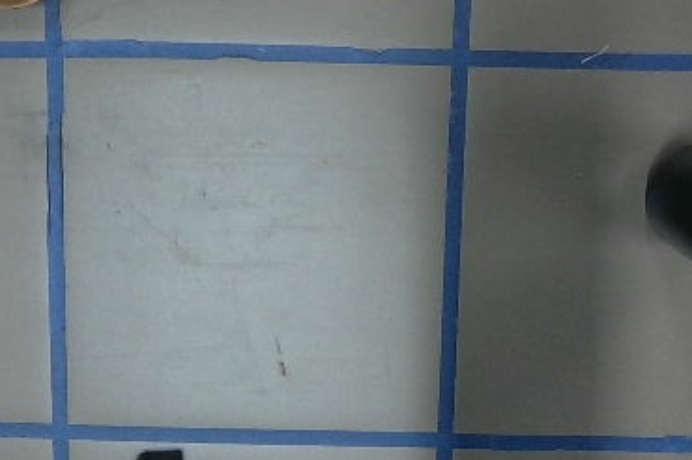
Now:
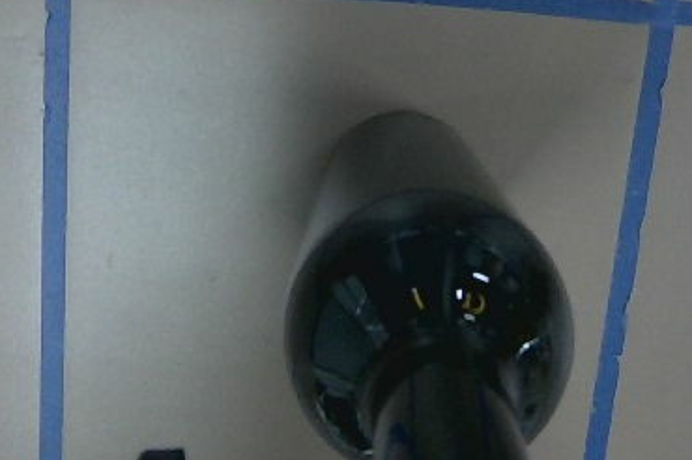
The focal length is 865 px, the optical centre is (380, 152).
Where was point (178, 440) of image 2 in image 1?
[544, 387]
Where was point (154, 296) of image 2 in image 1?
[521, 282]
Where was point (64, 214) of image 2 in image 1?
[461, 228]
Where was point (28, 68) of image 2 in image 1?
[439, 129]
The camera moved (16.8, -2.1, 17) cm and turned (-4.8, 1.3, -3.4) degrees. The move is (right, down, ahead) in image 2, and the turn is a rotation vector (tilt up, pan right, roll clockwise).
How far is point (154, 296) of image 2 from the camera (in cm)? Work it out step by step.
Same point in image 1: (521, 282)
Lens distortion: small
With the camera's turn undone = (521, 282) rotated by (4.8, -1.3, 3.4) degrees = (494, 216)
Shift in x = 494 - 154 = 340 px
Pixels from centre = 494 - 380 = 114 px
Depth = (focal length * move right - pixels from centre * move ahead) / shift = (865 * 16.8 - 114 * 17) / 340 = (14532 - 1938) / 340 = 12594 / 340 = 37.0 cm
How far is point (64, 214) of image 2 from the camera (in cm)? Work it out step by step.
Same point in image 1: (461, 228)
Lens distortion: small
With the camera's turn undone = (461, 228) rotated by (4.8, -1.3, 3.4) degrees = (438, 159)
Shift in x = 438 - 64 = 374 px
Pixels from centre = 438 - 380 = 58 px
Depth = (focal length * move right - pixels from centre * move ahead) / shift = (865 * 16.8 - 58 * 17) / 374 = (14532 - 986) / 374 = 13546 / 374 = 36.2 cm
